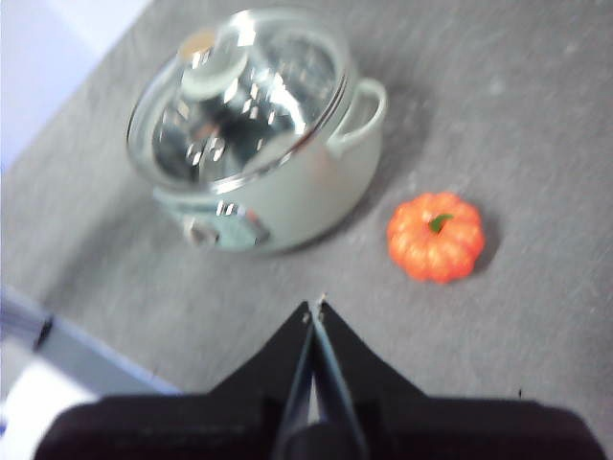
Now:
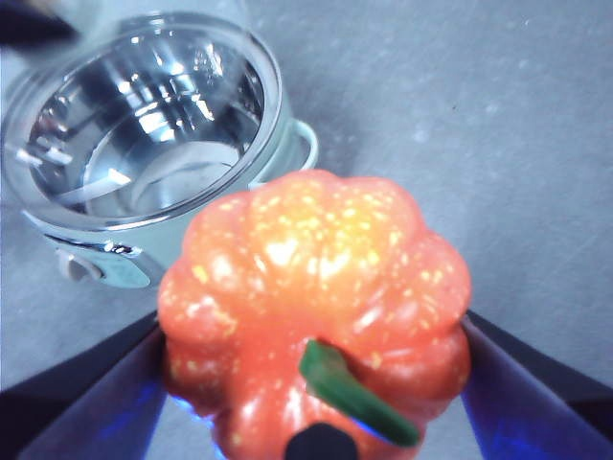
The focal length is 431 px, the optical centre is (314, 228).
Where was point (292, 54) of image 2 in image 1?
[364, 41]
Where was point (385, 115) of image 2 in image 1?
[458, 76]
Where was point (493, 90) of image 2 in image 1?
[570, 31]
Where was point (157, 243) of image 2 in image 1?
[257, 200]
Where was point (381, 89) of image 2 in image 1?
[452, 53]
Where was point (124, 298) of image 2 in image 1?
[238, 266]
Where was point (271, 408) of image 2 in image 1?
moved
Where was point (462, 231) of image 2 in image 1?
[549, 168]
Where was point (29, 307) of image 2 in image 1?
[165, 280]
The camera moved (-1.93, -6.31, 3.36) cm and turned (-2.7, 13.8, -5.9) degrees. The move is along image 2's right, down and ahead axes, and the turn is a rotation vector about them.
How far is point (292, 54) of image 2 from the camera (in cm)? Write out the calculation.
In image 1: (364, 41)
Lens distortion: small
Corrected for the turn = (364, 41) rotated by (2.7, -13.8, 5.9) degrees = (280, 18)
Disparity in y = 18 - 54 = -36 px
Pixels from centre = 18 - 228 = -210 px
Depth = (focal length * move down - pixels from centre * move ahead) / disparity = (431 * (-6.31) - (-210) * 3.36) / (-36) = (-2719.61 - (-705.6)) / (-36) = -2014.01 / (-36) = 55.9 cm
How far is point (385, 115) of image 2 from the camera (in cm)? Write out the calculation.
In image 1: (458, 76)
Lens distortion: small
Corrected for the turn = (458, 76) rotated by (2.7, -13.8, 5.9) degrees = (366, 71)
Disparity in y = 71 - 115 = -44 px
Pixels from centre = 71 - 228 = -157 px
Depth = (focal length * move down - pixels from centre * move ahead) / disparity = (431 * (-6.31) - (-157) * 3.36) / (-44) = (-2719.61 - (-527.52)) / (-44) = -2192.09 / (-44) = 49.8 cm
